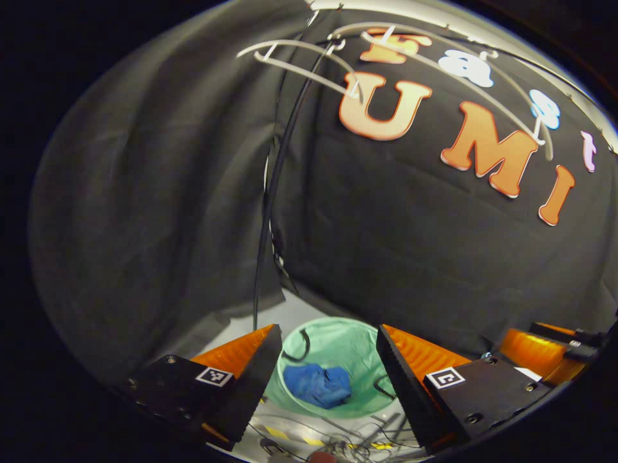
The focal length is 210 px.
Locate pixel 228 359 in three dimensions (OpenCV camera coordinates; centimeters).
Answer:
(-5.3, 8.9, 9.7)

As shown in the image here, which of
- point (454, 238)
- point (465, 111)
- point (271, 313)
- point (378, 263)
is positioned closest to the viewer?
point (465, 111)

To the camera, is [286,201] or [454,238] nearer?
[454,238]

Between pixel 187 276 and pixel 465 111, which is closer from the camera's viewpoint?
pixel 465 111

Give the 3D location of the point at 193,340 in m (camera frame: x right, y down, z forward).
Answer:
(-0.611, 0.617, 0.786)

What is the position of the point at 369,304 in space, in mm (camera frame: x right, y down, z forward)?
(319, 449, 1008)

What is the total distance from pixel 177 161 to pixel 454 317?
4.596 feet

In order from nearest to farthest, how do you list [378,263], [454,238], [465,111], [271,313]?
[465,111] < [454,238] < [378,263] < [271,313]

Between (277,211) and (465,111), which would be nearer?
(465,111)

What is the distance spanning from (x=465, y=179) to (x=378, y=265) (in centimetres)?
56.6

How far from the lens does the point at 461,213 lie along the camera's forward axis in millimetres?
614

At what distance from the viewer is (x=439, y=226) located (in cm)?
67.8

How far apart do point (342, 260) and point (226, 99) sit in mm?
923

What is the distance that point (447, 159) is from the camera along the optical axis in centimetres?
56.5

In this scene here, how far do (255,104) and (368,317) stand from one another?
132.0cm

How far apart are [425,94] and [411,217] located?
54.9 cm

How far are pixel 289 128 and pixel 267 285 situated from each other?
3.163ft

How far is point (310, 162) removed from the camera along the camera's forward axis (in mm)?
846

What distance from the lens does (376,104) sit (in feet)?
1.932

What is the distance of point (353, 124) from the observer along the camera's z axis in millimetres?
670

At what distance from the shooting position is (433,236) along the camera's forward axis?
70.5 cm

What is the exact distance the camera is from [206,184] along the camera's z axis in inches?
24.54

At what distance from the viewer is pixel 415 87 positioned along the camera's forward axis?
18.73 inches
